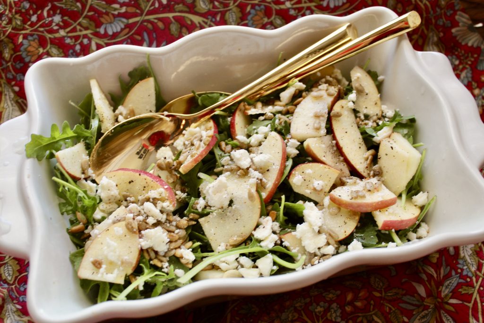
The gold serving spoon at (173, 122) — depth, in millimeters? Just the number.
494
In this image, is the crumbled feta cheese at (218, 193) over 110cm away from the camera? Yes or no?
no
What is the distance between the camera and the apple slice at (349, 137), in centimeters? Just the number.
47.8
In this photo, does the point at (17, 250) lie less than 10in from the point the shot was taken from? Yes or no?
no
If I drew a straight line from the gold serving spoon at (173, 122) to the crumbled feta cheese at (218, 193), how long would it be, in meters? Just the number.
0.077
